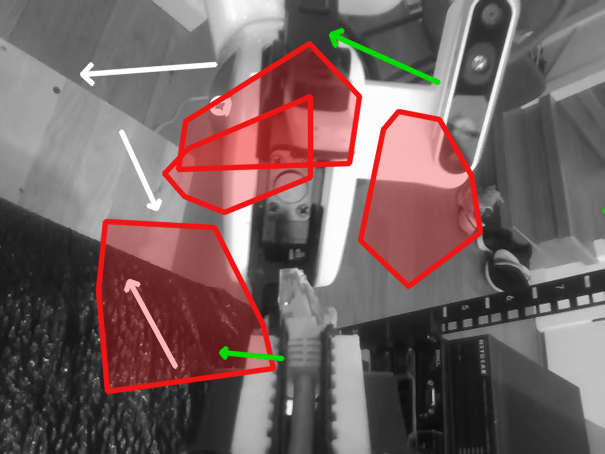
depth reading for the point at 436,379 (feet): 1.7
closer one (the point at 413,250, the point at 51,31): point at 51,31
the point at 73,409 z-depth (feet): 1.5
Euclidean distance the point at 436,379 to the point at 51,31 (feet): 5.4
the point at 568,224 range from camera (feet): 11.4
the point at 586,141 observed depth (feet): 13.3
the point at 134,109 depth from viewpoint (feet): 6.1
